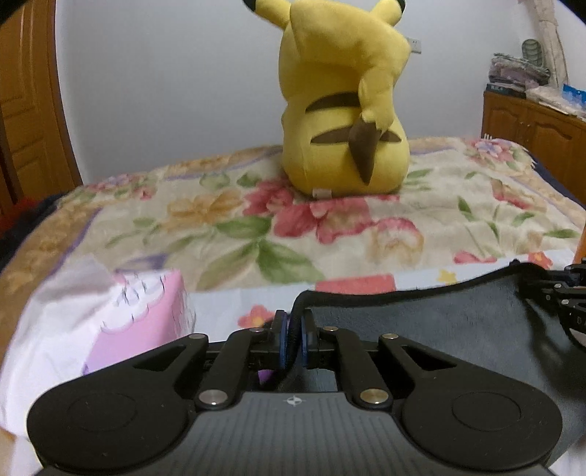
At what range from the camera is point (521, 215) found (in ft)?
1.228

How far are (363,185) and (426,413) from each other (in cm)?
39.7

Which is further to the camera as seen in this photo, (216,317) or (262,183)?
(262,183)

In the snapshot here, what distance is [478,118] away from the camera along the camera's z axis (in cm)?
130.8

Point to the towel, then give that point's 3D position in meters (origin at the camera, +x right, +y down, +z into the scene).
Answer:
[440, 330], at (0.113, 0.060, 0.186)

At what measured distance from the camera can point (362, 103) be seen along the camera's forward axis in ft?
1.113

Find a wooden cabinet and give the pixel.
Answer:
(531, 128)

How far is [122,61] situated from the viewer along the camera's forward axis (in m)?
0.929

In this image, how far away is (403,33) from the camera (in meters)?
1.018

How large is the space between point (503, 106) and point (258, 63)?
141.4cm

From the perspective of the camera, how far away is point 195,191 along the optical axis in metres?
0.520

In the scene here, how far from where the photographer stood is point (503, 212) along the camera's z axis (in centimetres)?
38.5

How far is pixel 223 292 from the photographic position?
252 millimetres

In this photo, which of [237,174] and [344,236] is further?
[237,174]

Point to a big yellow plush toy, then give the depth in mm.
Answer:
(344, 110), 372 mm

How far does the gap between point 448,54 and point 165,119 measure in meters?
1.634

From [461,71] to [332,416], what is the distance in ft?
6.056

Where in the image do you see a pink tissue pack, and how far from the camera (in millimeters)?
(110, 322), 139 millimeters

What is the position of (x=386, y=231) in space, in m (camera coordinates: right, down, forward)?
(0.124, -0.030, 0.357)

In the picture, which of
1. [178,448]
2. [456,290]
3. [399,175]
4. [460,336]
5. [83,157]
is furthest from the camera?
[83,157]

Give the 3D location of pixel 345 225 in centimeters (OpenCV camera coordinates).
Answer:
(6.9, -4.0, 37.3)
